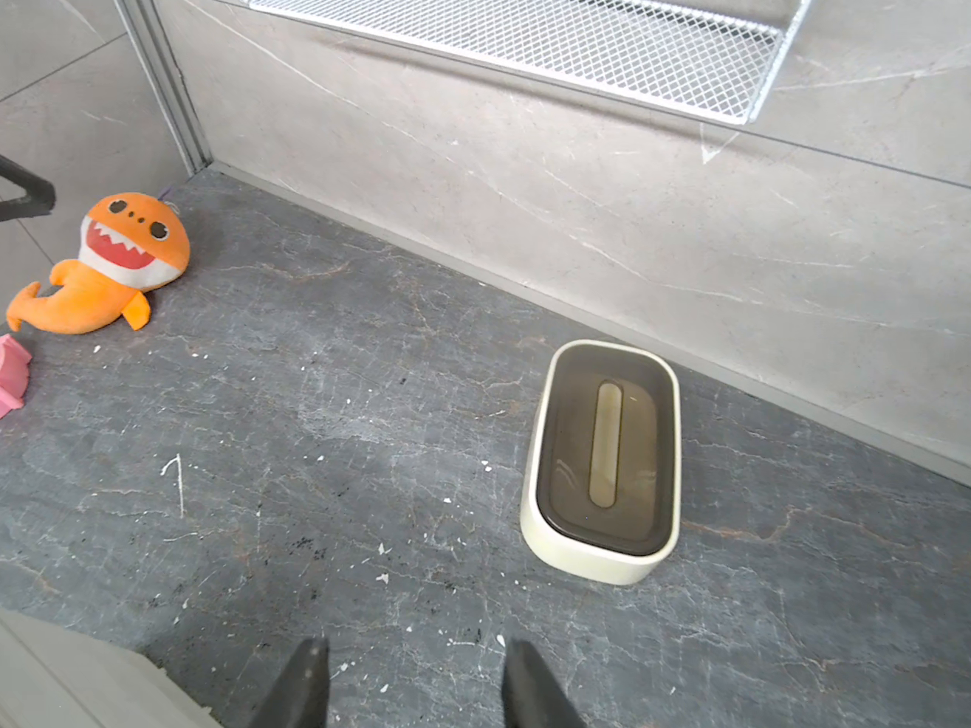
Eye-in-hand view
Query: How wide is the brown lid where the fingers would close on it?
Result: ~111 mm
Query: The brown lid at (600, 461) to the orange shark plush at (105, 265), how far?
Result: ~587 mm
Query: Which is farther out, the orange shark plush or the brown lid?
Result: the orange shark plush
